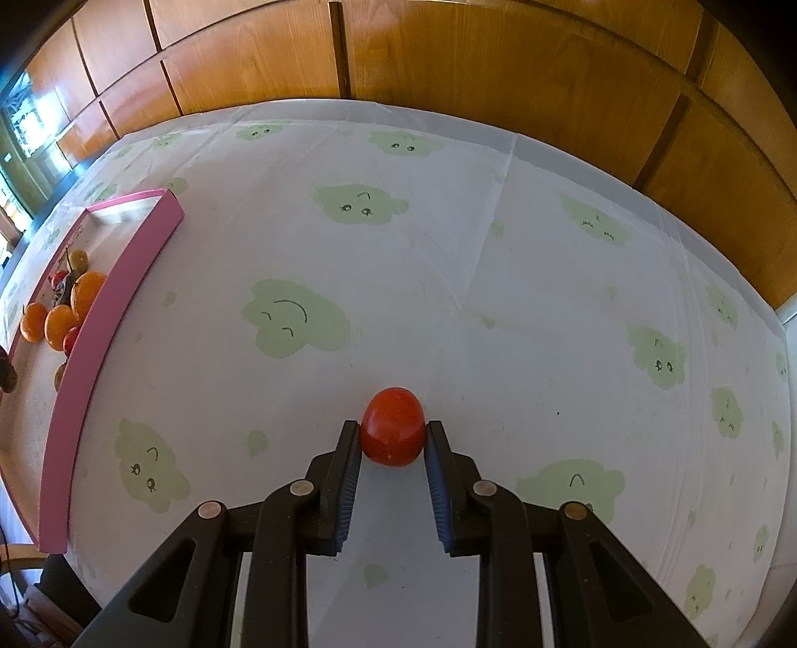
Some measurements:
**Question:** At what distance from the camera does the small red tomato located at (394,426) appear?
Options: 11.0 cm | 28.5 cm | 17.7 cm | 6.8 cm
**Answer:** 11.0 cm

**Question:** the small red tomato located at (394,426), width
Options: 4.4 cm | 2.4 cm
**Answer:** 2.4 cm

